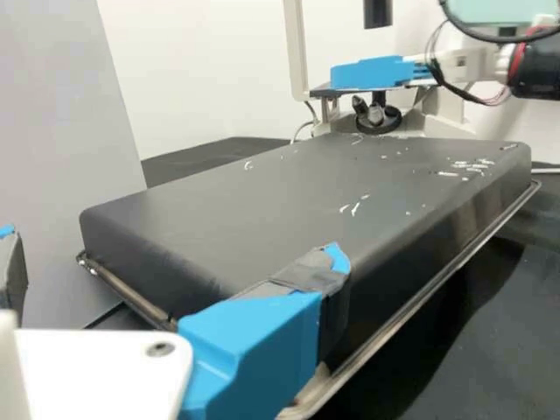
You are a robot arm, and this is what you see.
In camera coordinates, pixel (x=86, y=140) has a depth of 0.370 m.
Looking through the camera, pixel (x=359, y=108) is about 0.664 m away.
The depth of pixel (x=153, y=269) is 0.249 m.
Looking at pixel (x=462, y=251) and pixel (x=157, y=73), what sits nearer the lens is pixel (x=462, y=251).
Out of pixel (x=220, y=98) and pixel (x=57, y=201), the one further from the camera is pixel (x=220, y=98).
